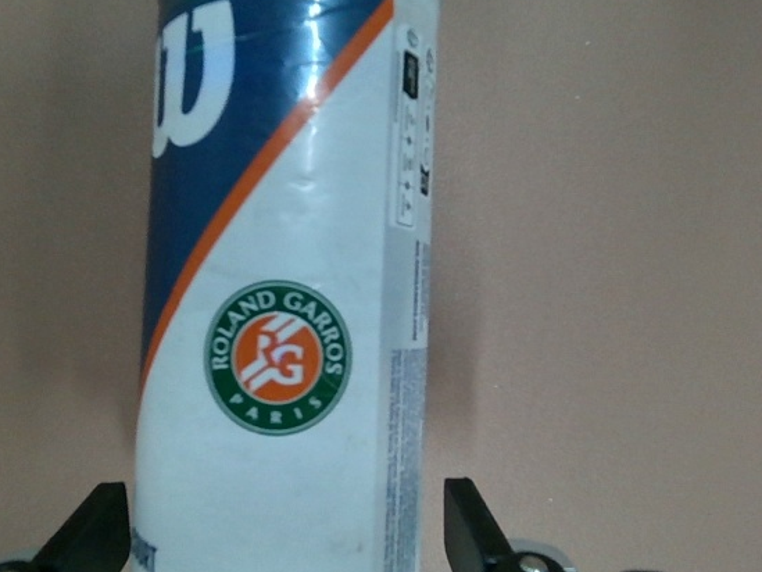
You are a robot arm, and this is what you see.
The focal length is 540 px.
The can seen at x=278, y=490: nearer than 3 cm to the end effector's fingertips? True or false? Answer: false
